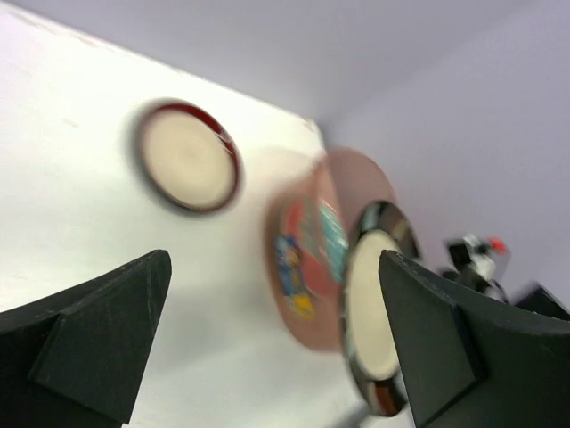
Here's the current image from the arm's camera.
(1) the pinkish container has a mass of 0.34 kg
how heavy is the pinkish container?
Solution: the pinkish container has a mass of 0.34 kg.
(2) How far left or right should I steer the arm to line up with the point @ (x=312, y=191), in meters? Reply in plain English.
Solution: That's 0.047 m right.
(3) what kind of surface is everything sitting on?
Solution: a plain white surface
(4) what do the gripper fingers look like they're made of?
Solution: they look like they're made of black plastic or rubber.
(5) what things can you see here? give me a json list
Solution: ["round cream-coloured object with a dark red rim", "pinkish container with a colourful pattern", "round pale object with a dark rim", "blurry black items with a bit of red", "two black gripper fingers"]
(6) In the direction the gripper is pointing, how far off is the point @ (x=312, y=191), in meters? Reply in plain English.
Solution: About 0.314 m, forward only.
